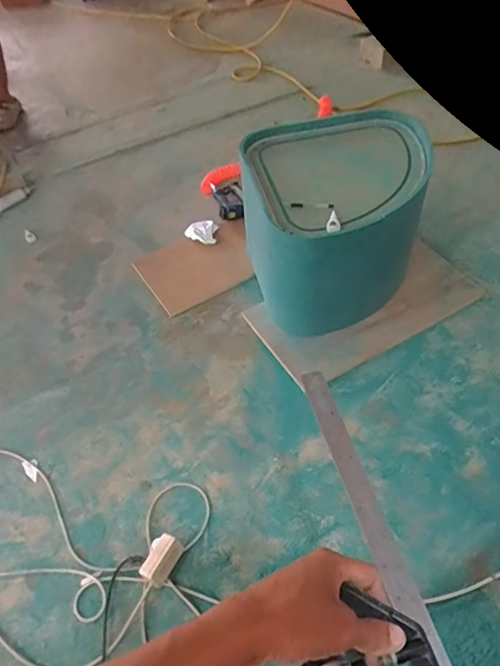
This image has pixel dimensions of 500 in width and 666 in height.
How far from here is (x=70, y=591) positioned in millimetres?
1192

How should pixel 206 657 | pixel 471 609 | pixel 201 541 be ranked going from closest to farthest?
pixel 206 657, pixel 471 609, pixel 201 541

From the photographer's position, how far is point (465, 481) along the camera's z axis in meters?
1.298

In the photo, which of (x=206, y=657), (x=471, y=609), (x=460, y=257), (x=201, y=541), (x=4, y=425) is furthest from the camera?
(x=460, y=257)

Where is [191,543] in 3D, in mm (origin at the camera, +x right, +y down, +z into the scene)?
(-144, 516, 1251)

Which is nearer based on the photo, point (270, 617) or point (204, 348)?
point (270, 617)

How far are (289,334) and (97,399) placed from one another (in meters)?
0.608

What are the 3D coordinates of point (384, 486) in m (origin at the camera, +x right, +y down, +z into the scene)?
(0.345, 0.395, 1.314)

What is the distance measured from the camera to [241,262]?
1843mm

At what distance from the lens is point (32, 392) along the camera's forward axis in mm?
1531

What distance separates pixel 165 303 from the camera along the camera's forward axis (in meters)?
1.764

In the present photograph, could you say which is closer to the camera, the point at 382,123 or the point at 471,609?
the point at 471,609

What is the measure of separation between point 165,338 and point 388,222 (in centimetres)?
76.8

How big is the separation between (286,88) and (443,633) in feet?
7.759

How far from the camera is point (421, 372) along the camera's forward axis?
150.8cm

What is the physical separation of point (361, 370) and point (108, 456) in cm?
76.5

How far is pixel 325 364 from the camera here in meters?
1.557

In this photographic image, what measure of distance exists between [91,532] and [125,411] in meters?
0.352

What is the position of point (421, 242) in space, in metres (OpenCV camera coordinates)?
(0.595, -0.313, 1.768)

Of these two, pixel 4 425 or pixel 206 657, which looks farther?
pixel 4 425

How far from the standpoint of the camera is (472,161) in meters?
2.139

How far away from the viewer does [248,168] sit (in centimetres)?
152.7

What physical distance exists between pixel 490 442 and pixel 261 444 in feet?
2.001
